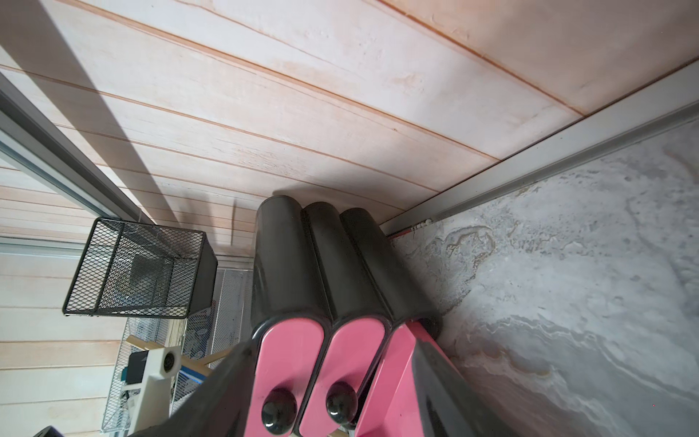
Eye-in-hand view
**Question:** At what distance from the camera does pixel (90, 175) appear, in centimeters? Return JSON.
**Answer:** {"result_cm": 23.9}

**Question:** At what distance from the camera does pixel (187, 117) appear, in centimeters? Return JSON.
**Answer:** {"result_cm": 21.3}

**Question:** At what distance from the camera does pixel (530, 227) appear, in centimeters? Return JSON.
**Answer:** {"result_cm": 18.4}

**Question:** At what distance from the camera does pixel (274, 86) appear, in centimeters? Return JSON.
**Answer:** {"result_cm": 17.8}

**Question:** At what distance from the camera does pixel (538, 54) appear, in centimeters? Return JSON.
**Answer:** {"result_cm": 14.0}

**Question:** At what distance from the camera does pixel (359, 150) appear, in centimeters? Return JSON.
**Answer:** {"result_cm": 23.7}

